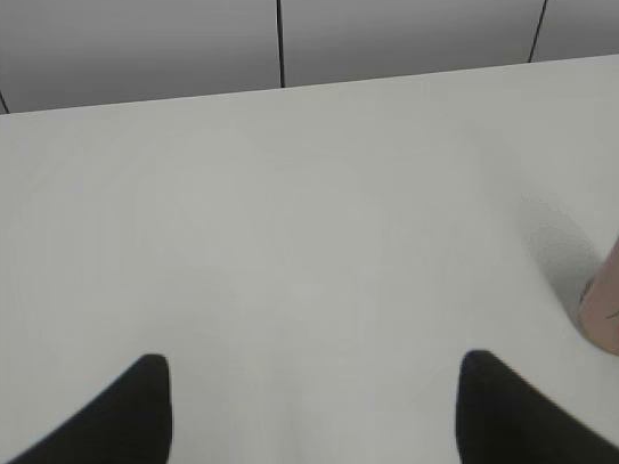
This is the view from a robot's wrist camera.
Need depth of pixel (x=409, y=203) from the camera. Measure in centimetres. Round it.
44
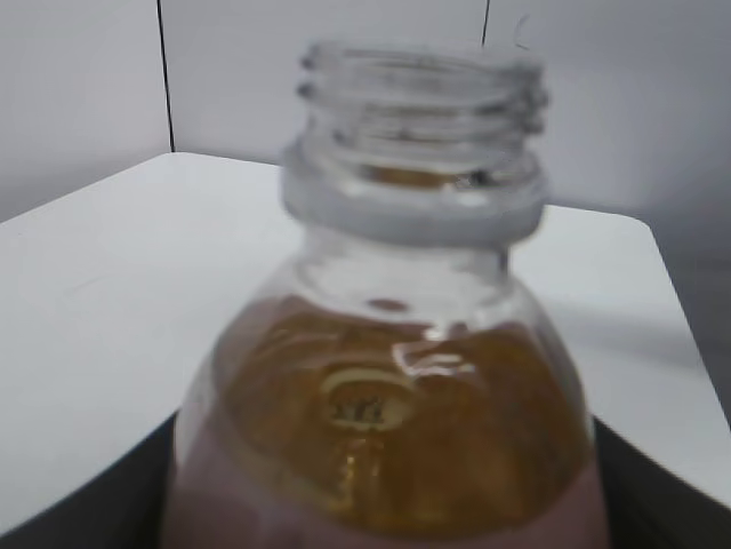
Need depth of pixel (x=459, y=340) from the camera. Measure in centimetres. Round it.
36
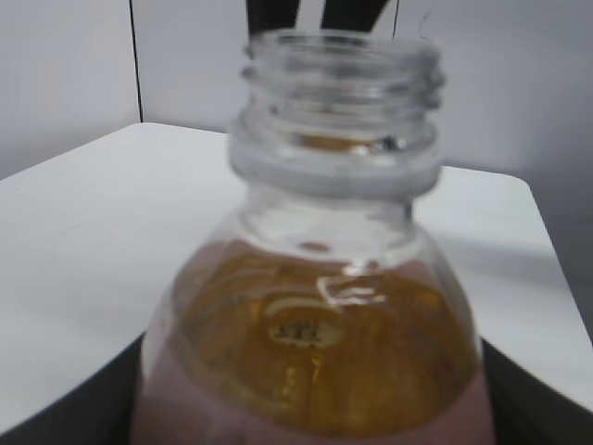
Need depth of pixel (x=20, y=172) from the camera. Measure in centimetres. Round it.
49
